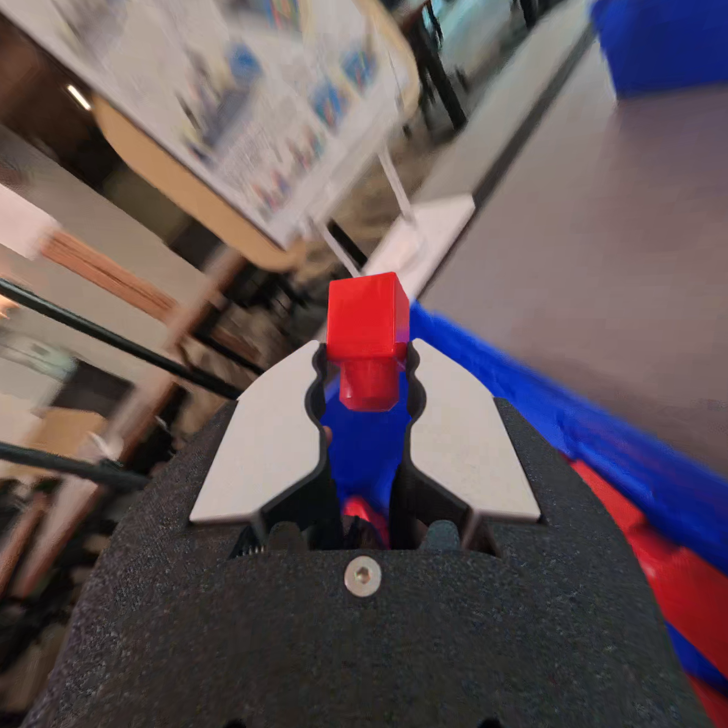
> distance camera the surface at <375, 188>
292.7 centimeters
> distance camera the surface at <595, 70>
42.8 centimeters
> distance camera the surface at <39, 281>
485.3 centimeters
> distance camera the surface at <224, 72>
32.6 centimeters
> distance camera the surface at <507, 468>
7.2 centimeters
> distance camera the surface at <30, 101>
440.2 centimeters
> How far from the camera would you say the surface at <620, 6> is?
29.7 centimeters
